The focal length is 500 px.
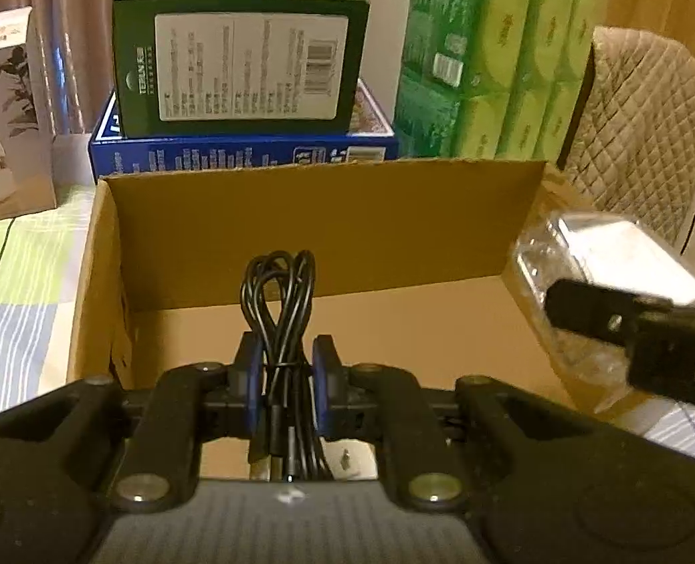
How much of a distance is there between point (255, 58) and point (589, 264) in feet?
0.967

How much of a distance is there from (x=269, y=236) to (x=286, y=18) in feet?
0.543

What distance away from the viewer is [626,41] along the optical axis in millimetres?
574

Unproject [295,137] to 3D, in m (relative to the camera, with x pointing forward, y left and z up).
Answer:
(0.412, 0.044, 0.123)

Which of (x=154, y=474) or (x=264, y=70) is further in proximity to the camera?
(x=264, y=70)

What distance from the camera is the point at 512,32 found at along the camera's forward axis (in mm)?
410

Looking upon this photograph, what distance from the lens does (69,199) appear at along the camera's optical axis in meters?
0.442

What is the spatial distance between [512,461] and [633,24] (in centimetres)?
78.9

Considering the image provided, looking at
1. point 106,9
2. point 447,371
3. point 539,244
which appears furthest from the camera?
point 106,9

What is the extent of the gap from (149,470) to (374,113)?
44.6 cm

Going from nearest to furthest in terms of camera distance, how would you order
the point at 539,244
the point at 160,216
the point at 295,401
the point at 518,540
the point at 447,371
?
the point at 518,540, the point at 295,401, the point at 539,244, the point at 160,216, the point at 447,371

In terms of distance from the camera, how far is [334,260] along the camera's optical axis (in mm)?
372

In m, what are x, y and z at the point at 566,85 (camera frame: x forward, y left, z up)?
(0.526, -0.269, 0.225)

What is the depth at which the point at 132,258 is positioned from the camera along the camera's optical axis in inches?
12.42

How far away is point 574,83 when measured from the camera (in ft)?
1.749

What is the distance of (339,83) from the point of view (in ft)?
1.263

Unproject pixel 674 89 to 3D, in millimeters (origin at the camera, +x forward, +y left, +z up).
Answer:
(648, -551, 292)

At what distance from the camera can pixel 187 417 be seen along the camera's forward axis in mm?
80

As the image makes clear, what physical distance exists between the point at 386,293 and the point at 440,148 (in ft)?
0.533

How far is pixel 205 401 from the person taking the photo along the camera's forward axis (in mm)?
96

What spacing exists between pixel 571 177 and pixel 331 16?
48.8cm

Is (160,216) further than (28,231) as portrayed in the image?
No

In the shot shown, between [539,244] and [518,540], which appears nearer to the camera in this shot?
[518,540]
